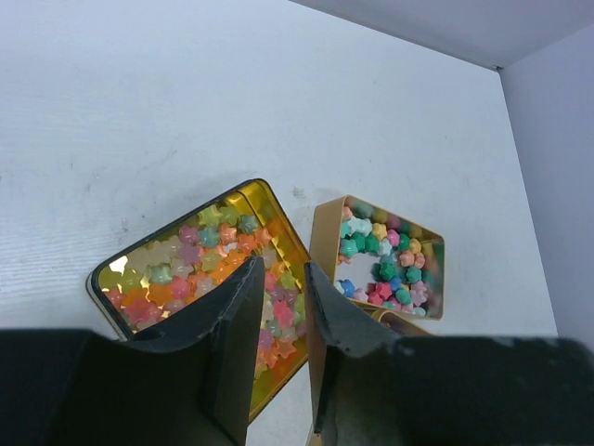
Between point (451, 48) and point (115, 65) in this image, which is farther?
point (451, 48)

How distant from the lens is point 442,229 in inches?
23.04

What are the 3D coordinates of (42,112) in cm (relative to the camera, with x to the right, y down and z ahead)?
(-20.6, -9.3, 29.4)

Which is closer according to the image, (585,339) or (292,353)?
(292,353)

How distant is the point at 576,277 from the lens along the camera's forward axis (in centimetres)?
76.5

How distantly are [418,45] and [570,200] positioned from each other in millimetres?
463

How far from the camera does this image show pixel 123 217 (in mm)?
317

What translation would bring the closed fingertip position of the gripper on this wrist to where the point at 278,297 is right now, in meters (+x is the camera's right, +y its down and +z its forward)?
(-0.012, 0.056, 0.230)

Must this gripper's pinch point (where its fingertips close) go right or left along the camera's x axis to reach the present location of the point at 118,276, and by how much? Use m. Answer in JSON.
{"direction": "left", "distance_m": 0.140}

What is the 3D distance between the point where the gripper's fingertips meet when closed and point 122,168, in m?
0.238

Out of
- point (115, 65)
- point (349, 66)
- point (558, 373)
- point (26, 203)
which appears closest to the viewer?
point (558, 373)

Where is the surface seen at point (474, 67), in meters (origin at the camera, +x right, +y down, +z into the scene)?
(0.370, -0.329, 0.745)

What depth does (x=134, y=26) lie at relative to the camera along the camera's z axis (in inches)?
13.75

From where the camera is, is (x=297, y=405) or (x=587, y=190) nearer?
(x=297, y=405)

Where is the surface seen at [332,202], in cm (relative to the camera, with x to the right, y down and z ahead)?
(4.3, -2.9, 42.2)

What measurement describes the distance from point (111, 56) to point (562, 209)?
86.8 centimetres

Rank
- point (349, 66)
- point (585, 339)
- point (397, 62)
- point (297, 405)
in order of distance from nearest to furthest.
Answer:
point (297, 405) → point (349, 66) → point (397, 62) → point (585, 339)

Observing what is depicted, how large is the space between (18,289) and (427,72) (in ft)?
2.144

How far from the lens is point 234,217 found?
1.204 feet

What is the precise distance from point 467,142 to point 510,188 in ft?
0.526

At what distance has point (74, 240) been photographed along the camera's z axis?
0.959 feet

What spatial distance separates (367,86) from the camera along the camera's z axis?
0.534m

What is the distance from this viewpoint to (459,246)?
60.6 cm

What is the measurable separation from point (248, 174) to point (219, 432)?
0.332 m

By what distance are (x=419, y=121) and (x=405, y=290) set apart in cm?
29.2

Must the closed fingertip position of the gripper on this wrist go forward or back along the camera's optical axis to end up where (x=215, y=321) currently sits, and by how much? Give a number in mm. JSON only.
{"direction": "back", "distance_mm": 65}

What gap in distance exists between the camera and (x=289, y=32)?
0.463 meters
